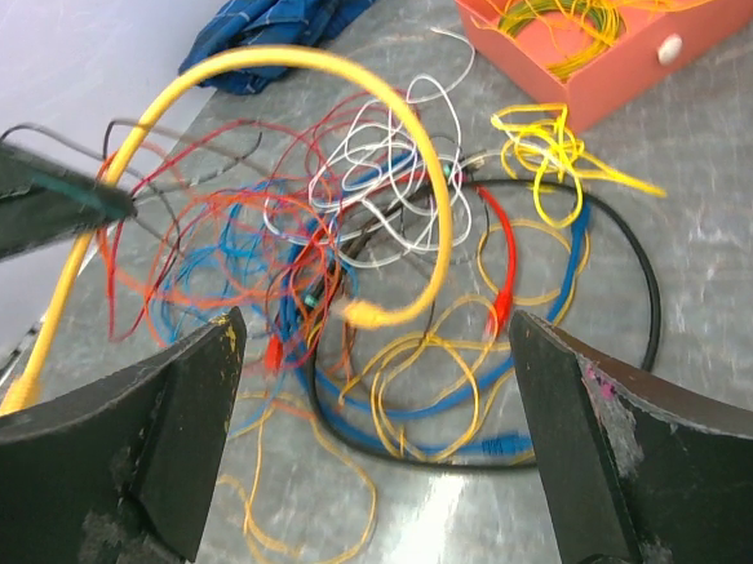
- the orange tray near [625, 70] horizontal side vs hand: Right.
- sensor-to-orange tray distance: 0.409 meters.
